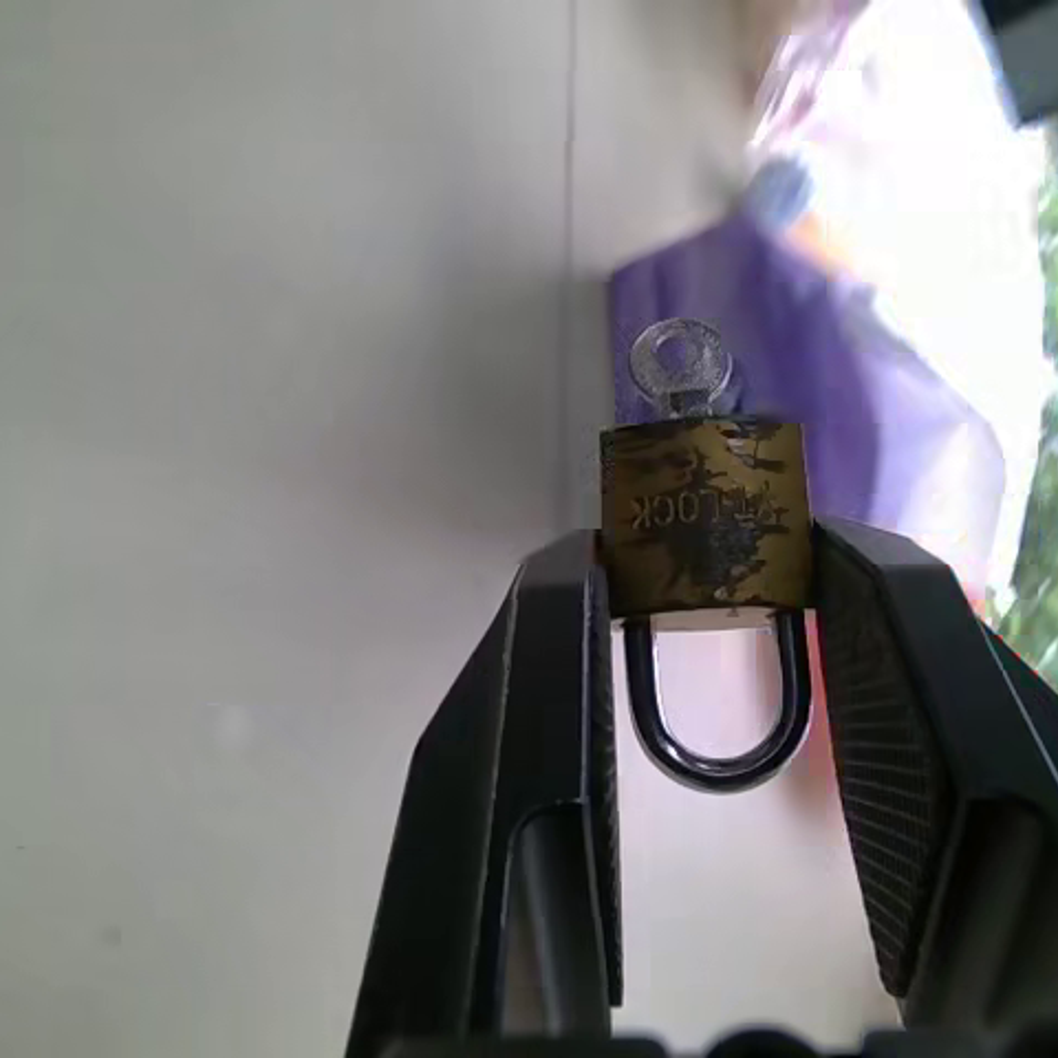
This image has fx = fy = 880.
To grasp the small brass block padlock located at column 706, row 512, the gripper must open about 0.023 meters.
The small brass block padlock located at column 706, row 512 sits 0.097 meters from the camera.
